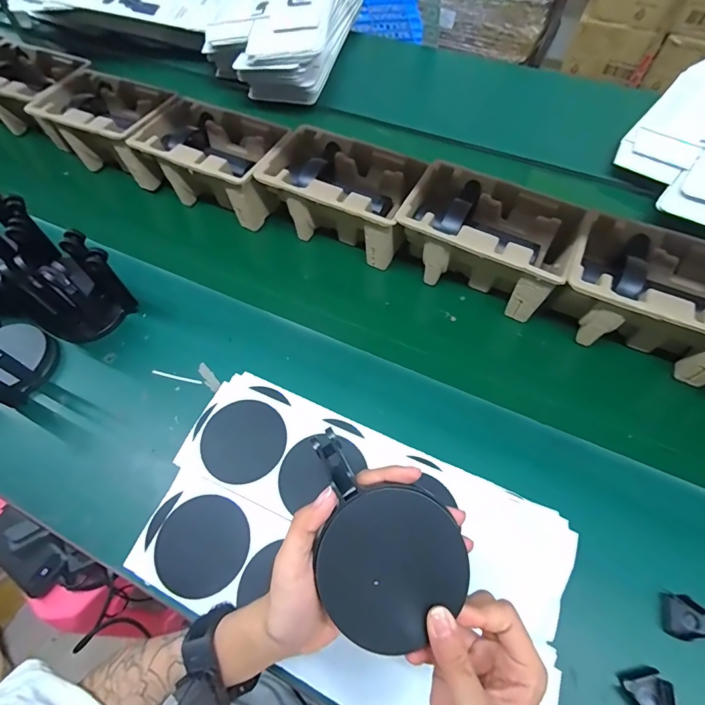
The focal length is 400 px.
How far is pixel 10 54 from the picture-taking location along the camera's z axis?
77.8cm

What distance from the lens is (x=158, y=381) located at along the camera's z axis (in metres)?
0.53

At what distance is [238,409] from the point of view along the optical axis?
471 mm

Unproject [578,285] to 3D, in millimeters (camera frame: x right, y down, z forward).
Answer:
(263, -78, 471)

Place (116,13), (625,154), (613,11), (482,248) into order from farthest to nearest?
(613,11) → (116,13) → (625,154) → (482,248)

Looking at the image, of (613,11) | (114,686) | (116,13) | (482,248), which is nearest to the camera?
(114,686)

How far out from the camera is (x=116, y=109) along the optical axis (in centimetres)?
72.8

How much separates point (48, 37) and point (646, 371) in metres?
1.61

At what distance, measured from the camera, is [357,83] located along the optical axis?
95.6 cm

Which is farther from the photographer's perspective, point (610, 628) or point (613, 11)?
point (613, 11)

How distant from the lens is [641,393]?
0.56m

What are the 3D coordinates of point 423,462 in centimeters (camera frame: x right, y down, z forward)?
(8.0, 12.4, 45.7)

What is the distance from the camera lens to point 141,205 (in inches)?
29.67

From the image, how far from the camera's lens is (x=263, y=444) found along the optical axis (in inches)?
17.72

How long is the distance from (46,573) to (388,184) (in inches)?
31.37

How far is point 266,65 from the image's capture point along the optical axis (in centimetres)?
82.2

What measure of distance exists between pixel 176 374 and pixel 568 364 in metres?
0.54

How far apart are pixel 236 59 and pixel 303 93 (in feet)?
0.48

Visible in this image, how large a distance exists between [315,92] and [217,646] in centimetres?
94.2

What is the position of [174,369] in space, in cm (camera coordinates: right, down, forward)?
(-23.8, 2.3, 54.0)

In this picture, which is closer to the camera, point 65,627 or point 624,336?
point 624,336

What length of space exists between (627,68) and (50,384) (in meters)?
1.85

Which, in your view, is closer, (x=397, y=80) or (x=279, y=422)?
(x=279, y=422)
